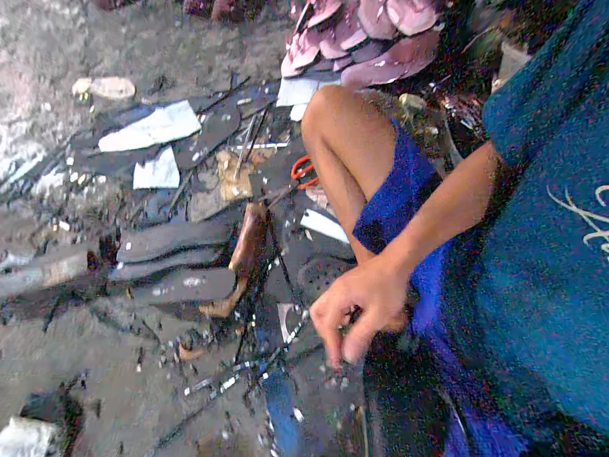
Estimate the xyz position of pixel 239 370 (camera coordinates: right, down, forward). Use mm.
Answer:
(-133, 291, 534)

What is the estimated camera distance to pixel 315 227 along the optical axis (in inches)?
24.49

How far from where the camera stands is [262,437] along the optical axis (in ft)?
1.62

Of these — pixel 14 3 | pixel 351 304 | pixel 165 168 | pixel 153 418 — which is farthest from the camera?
pixel 14 3

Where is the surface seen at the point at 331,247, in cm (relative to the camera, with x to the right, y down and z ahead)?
(6.3, 4.3, 60.3)

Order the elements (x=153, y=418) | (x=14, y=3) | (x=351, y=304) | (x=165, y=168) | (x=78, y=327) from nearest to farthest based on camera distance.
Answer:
(x=351, y=304) < (x=153, y=418) < (x=78, y=327) < (x=165, y=168) < (x=14, y=3)

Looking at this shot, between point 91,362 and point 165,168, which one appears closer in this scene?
point 91,362

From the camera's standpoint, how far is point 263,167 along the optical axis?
725mm

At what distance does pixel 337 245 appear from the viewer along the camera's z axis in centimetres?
60.3

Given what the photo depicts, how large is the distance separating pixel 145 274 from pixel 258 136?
47.0 cm

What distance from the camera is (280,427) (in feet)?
1.62

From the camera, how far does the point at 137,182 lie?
703 mm

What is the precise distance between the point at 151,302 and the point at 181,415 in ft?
0.76

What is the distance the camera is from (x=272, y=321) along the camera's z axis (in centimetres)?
55.9

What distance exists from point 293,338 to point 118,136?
737mm

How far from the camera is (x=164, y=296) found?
0.56 meters

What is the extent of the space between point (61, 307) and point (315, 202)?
0.61 m

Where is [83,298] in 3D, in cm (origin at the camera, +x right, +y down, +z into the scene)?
(-48.5, 15.3, 57.4)

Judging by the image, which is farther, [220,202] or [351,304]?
[220,202]

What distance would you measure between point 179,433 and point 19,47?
1399 millimetres

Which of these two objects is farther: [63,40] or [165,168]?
[63,40]

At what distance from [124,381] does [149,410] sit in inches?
3.07

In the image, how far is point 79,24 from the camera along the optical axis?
3.255ft
